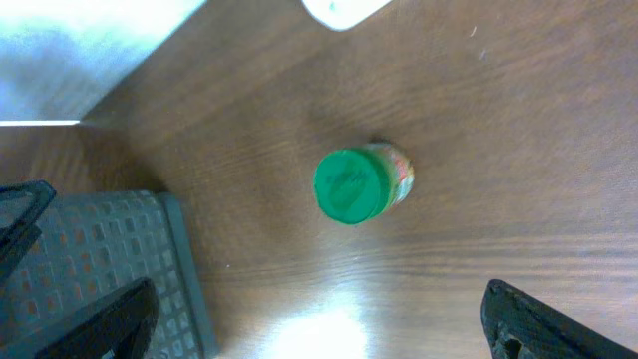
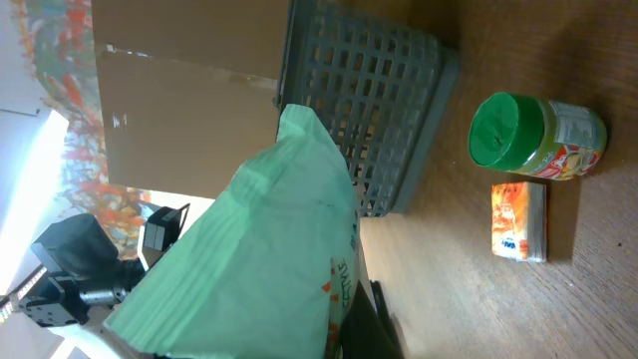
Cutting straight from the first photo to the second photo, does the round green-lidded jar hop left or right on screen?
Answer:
Right.
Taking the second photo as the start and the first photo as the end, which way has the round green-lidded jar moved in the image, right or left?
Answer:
Left.
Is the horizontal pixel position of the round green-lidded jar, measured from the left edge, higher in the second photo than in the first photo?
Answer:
Yes.
